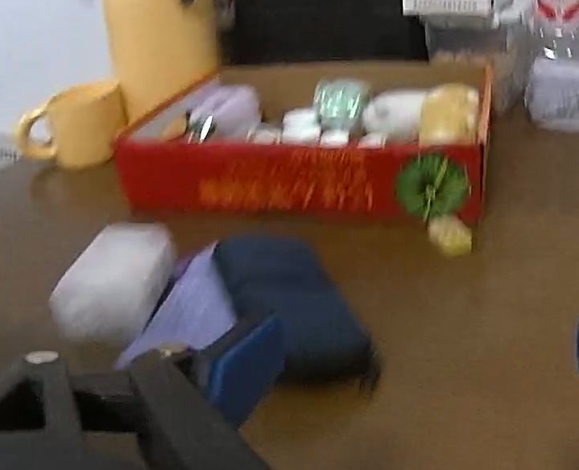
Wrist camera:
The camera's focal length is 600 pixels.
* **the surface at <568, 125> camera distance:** 0.595 m.
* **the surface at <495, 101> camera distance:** 0.636 m.
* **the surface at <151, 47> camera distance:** 0.660 m.
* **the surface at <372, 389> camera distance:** 0.325 m.
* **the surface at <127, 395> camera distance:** 0.091 m.
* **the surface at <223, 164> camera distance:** 0.493 m.
